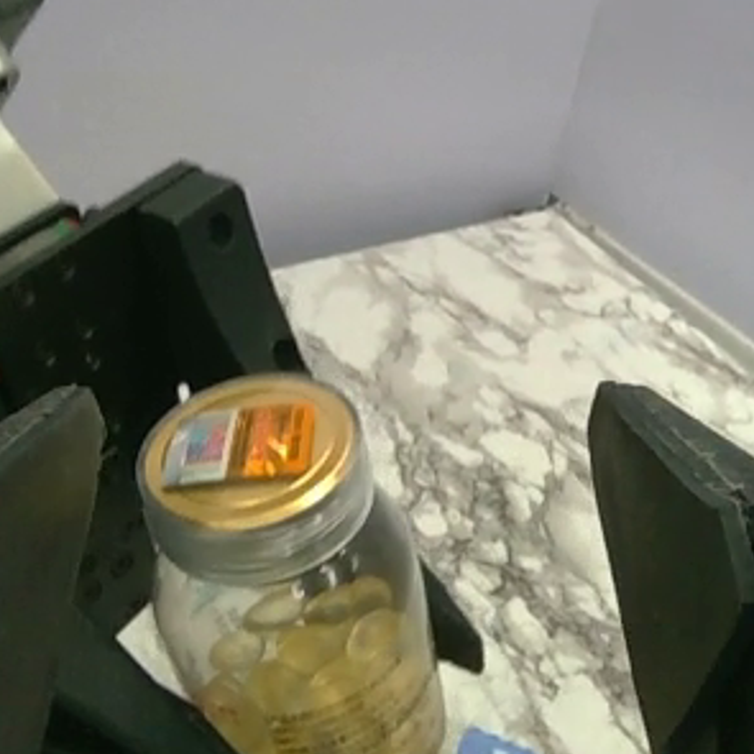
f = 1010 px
the gold lid grasp width: 3.7 centimetres
the bottle observed depth: 16.6 centimetres
